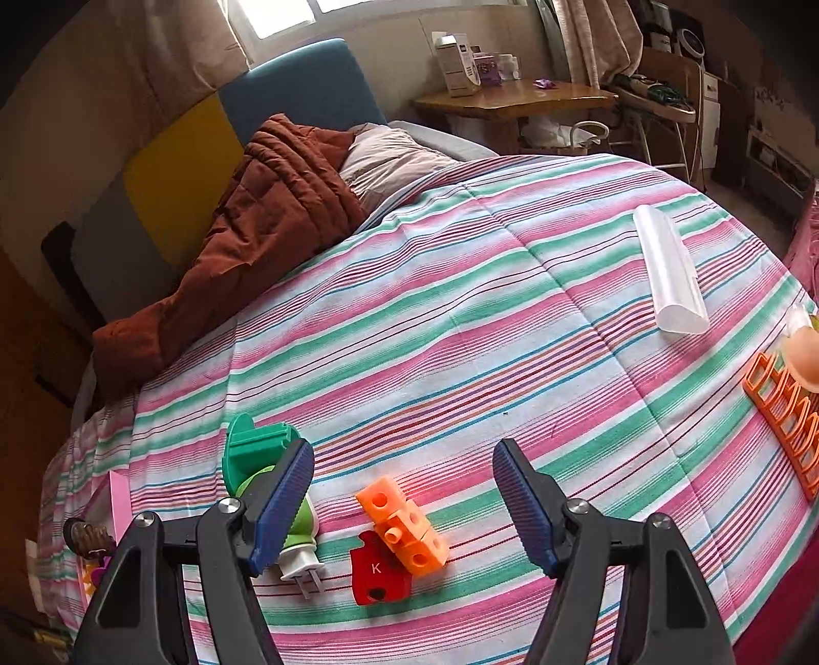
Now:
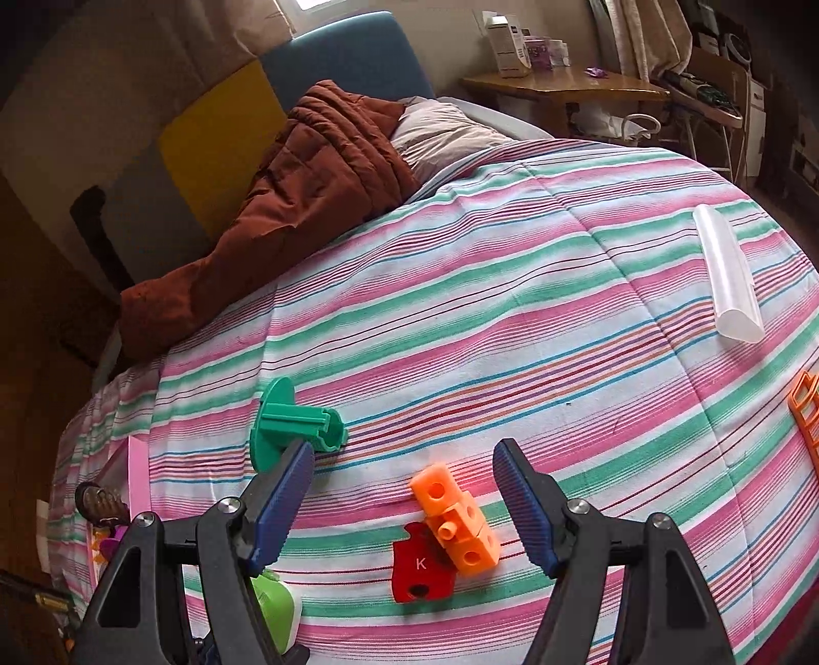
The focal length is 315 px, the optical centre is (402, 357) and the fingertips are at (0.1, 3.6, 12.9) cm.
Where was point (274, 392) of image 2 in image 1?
[238, 423]
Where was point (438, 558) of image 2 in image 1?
[391, 563]
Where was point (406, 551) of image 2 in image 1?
[362, 558]
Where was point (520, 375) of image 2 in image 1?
[459, 390]
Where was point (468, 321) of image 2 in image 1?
[409, 344]
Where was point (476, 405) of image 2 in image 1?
[419, 422]
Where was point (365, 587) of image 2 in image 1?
[329, 595]
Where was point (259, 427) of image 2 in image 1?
[228, 455]
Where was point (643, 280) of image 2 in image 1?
[579, 287]
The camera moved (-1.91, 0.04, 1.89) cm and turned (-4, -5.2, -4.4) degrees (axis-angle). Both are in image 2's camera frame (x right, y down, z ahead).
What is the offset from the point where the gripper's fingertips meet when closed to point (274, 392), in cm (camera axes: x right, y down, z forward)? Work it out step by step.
Same point in image 1: (238, 423)
Lens distortion: too large to triangulate
Depth ≈ 21.6 cm
Right of the camera ≈ -9.4 cm
Down from the camera ≈ 2.6 cm
From the fingertips = (right, down, depth) - fingertips = (-9.4, 2.6, 21.6) - (0.1, 3.6, 12.9) = (-9.5, -1.0, 8.7) cm
Between the fingers? no
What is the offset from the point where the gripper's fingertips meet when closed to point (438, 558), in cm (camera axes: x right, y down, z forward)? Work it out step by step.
Same point in image 1: (391, 563)
Lens distortion: too large to triangulate
Depth ≈ 13.5 cm
Right of the camera ≈ 1.8 cm
Down from the camera ≈ 10.2 cm
From the fingertips = (right, down, depth) - fingertips = (1.8, 10.2, 13.5) - (0.1, 3.6, 12.9) = (1.7, 6.6, 0.6) cm
Between the fingers? no
